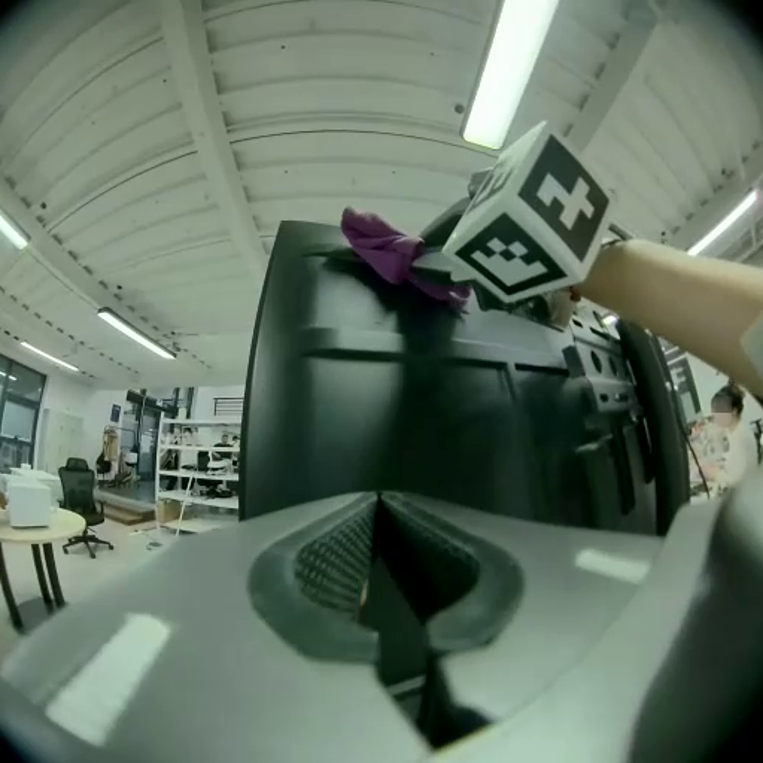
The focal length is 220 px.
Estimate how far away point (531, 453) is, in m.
0.222
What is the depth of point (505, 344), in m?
0.274
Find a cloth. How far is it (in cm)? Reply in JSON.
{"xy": [389, 246], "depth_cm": 23.3}
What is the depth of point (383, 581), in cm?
14.4
